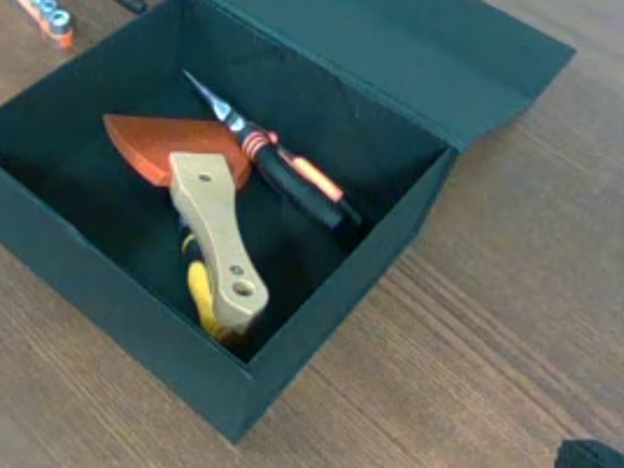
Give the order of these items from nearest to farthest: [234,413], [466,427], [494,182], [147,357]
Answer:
[234,413], [147,357], [466,427], [494,182]

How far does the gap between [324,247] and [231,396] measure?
14.5cm

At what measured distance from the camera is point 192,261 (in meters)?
0.427

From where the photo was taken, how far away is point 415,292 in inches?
18.15

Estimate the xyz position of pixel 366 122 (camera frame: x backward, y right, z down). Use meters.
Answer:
(-0.442, 0.030, -0.064)

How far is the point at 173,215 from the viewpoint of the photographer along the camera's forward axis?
1.492 ft

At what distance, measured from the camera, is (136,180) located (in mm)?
464

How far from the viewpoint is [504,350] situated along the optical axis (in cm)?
45.1

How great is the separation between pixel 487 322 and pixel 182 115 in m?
0.230

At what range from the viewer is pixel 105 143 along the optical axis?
47.5 cm

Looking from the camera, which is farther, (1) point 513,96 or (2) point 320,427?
(1) point 513,96

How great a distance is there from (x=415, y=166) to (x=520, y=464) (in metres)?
0.164

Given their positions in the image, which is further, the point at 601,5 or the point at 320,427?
the point at 601,5

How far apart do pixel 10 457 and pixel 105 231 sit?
0.141m

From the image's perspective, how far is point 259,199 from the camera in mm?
474

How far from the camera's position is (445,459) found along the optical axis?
1.330ft

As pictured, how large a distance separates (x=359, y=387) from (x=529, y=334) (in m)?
0.110

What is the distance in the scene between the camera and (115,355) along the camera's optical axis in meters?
0.397

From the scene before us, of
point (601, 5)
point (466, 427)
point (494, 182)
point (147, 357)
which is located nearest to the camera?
point (147, 357)

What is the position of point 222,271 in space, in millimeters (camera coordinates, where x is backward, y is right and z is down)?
(-384, -46, 19)

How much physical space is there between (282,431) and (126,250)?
0.446 feet

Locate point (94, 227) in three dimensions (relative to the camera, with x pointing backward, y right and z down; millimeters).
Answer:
(-438, -130, -4)

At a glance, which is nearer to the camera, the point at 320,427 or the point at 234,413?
the point at 234,413
